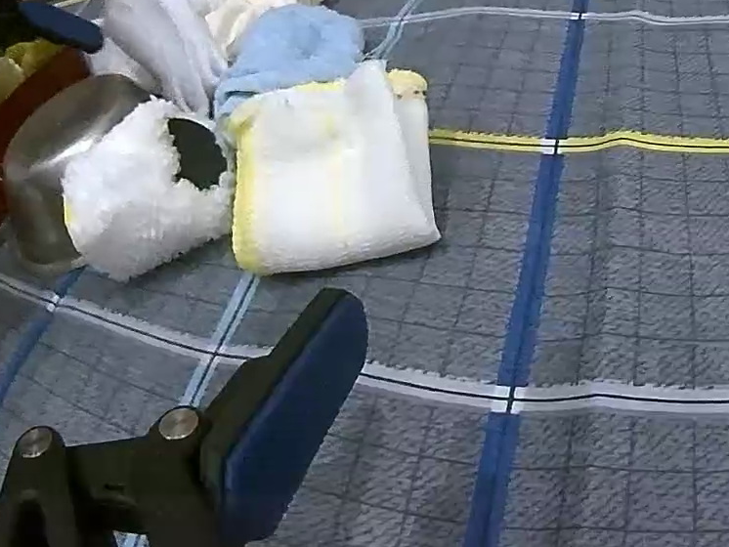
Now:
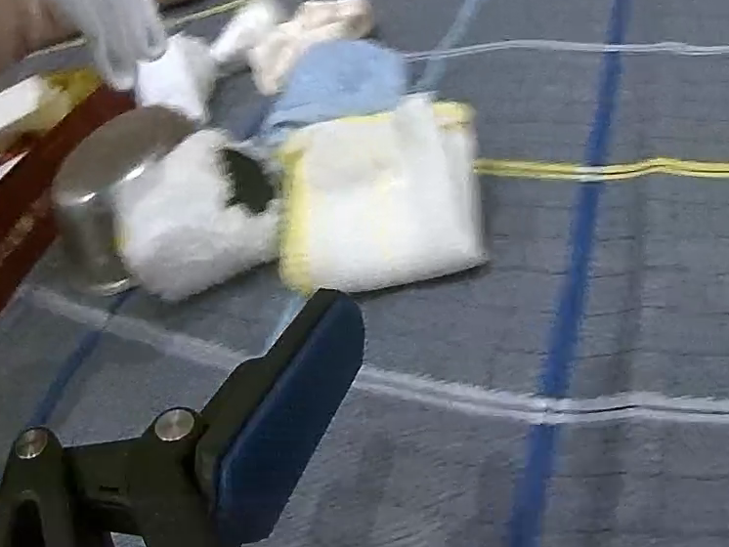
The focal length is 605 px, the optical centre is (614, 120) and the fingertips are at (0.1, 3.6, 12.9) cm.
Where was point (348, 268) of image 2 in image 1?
[298, 244]
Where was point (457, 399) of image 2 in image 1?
[412, 385]
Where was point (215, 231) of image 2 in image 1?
[162, 207]
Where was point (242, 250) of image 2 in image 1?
[190, 227]
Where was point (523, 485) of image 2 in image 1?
[483, 479]
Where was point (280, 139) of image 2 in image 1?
[231, 108]
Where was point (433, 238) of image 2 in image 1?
[386, 214]
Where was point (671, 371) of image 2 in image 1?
[638, 357]
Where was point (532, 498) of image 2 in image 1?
[493, 492]
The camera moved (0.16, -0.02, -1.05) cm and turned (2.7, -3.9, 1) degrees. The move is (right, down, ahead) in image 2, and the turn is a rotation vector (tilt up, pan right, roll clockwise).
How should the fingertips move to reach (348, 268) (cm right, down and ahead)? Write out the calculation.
Match in image 1: (298, 244)
Lens distortion: too large to triangulate
Depth: about 19.1 cm
Right of the camera: about -9.3 cm
Down from the camera: about 5.1 cm
From the fingertips = (right, down, depth) - fingertips = (-9.3, 5.1, 19.1) - (0.1, 3.6, 12.9) = (-9.4, 1.5, 6.2) cm
Is that point where the fingertips would close? no
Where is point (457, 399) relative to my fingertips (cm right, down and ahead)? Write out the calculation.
Match in image 1: (412, 385)
Lens distortion: significant, but it mostly cancels in the depth
Without the rotation = (412, 385) rotated by (-2.7, 3.9, -1) degrees = (458, 417)
Parallax in y = 417 - 399 = 18 px
Pixels from centre = 417 - 120 = 297 px
Depth = (focal length * move down - pixels from centre * move ahead) / parallax = (605 * (-0.02) - 297 * (-1.05)) / 18 = (-12.1 - (-311.85)) / 18 = 299.75 / 18 = 16.7 cm
Right of the camera: about -4.8 cm
Down from the camera: about 8.6 cm
From the fingertips = (right, down, depth) - fingertips = (-4.8, 8.6, 16.7) - (0.1, 3.6, 12.9) = (-4.9, 5.0, 3.8) cm
Is that point where the fingertips would close? no
